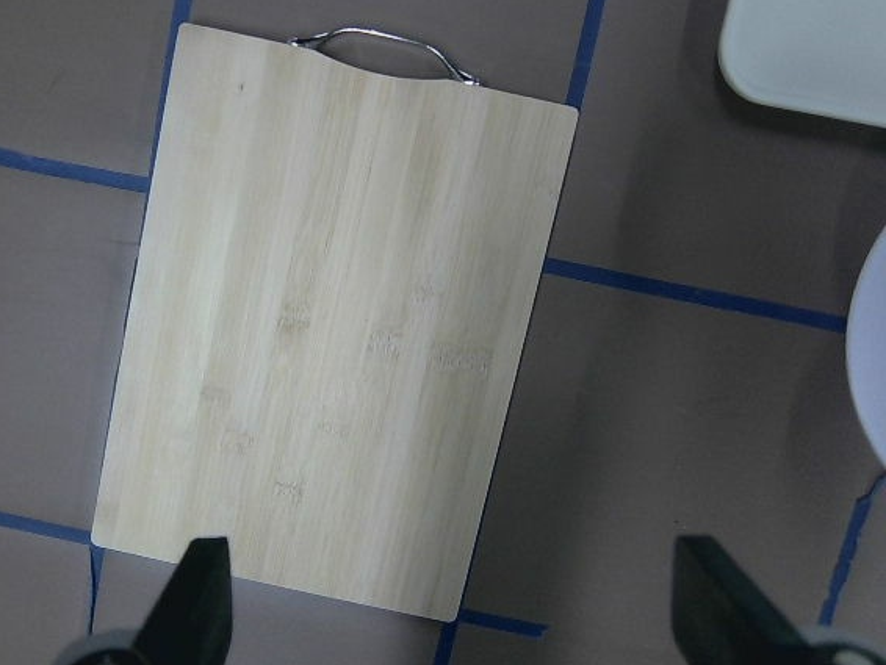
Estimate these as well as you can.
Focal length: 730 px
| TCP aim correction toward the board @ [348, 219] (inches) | left: 2 / up: 3 |
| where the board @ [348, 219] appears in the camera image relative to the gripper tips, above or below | above |
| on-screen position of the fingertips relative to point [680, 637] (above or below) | above |
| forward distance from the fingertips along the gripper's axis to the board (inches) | 11 |
